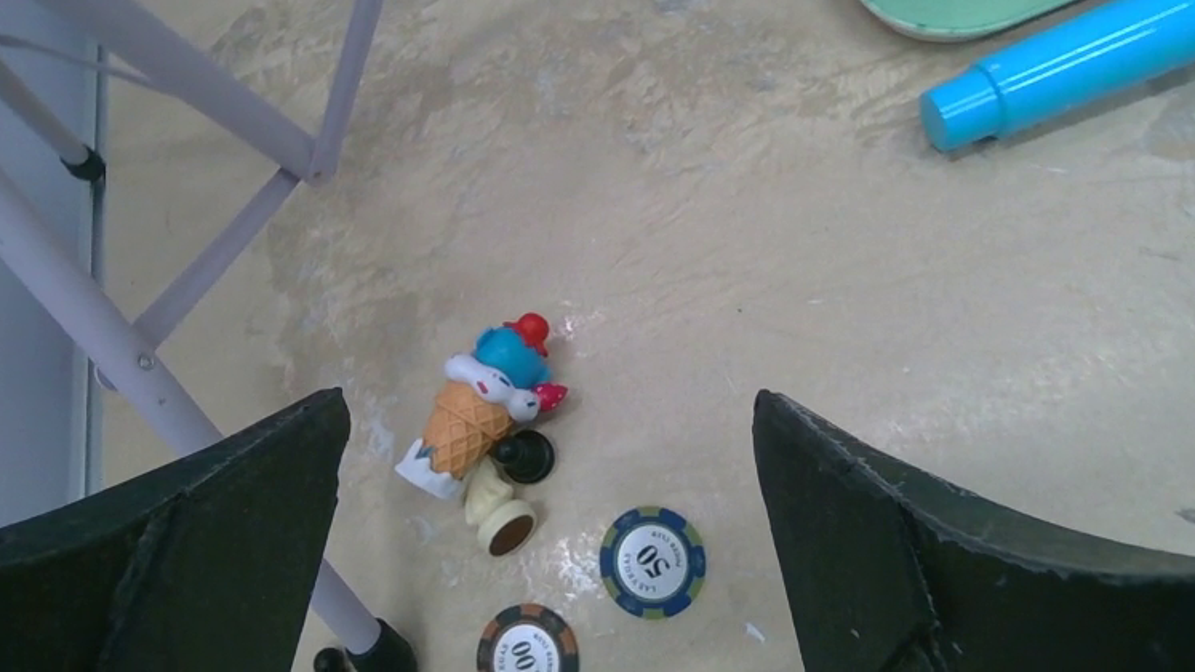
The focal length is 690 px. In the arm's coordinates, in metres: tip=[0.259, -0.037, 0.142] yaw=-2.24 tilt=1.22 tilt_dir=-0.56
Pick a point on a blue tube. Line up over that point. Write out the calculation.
Blue tube: pixel (1186, 16)
Spot straight below the gripper: (662, 473)
Gap right in the picture ≈ 0.196 m
Gap up in the picture ≈ 0.144 m
Picture right, in the arm's axes = (cos(yaw), sin(yaw)) = (cos(-2.24), sin(-2.24)) = (-0.620, -0.784)
Picture up, in the arm's axes = (-sin(yaw), cos(yaw)) = (0.784, -0.620)
Move = gap right × picture right + gap up × picture up = 0.196 × (-0.620, -0.784) + 0.144 × (0.784, -0.620) = (-0.009, -0.243) m
Target = tip + move = (0.259, -0.037) + (-0.009, -0.243) = (0.250, -0.280) m
Length of the move = √((-0.009)² + (-0.243)²) = 0.243 m
Lined up before the move (within 0.02 m)? 0.243 ≥ 0.02, so no
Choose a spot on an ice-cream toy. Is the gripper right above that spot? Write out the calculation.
Ice-cream toy: pixel (498, 391)
Spot straight below the gripper: (662, 473)
Gap right in the picture ≈ -0.054 m
Gap up in the picture ≈ 0.028 m
Picture right, in the arm's axes = (cos(yaw), sin(yaw)) = (cos(-2.24), sin(-2.24)) = (-0.620, -0.784)
Picture up, in the arm's axes = (-sin(yaw), cos(yaw)) = (0.784, -0.620)
Move = gap right × picture right + gap up × picture up = -0.054 × (-0.620, -0.784) + 0.028 × (0.784, -0.620) = (0.055, 0.025) m
Target = tip + move = (0.259, -0.037) + (0.055, 0.025) = (0.314, -0.012) m
Length of the move = √(0.055² + 0.025²) = 0.060 m
Lined up (within 0.02 m)? 0.060 ≥ 0.02, so no
